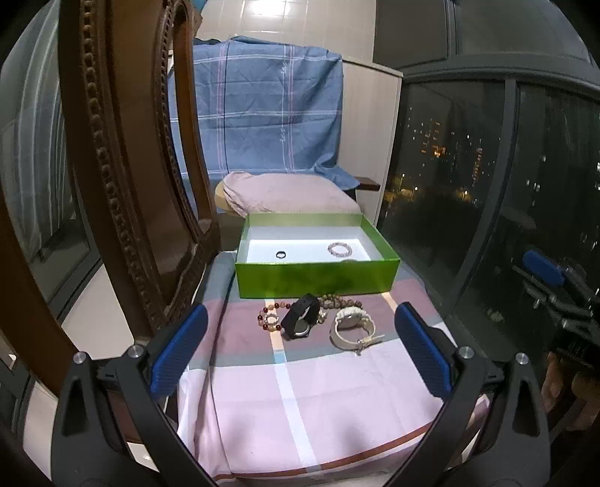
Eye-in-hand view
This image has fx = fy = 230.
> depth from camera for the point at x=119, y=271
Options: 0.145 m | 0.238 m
0.145 m
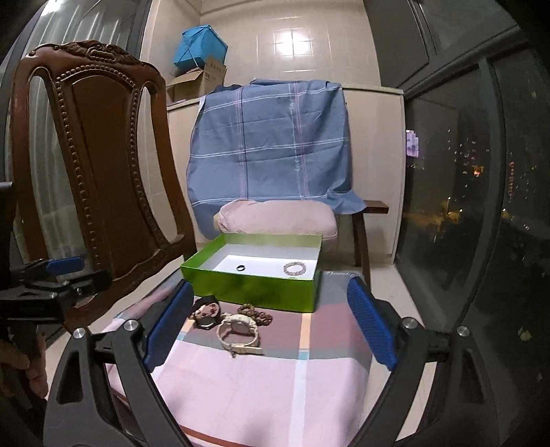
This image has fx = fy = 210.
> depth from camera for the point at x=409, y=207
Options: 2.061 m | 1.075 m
1.075 m
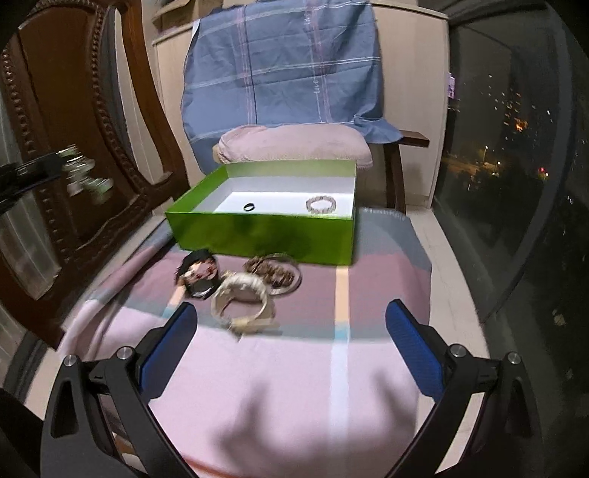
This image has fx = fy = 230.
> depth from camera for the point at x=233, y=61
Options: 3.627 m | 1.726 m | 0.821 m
0.821 m
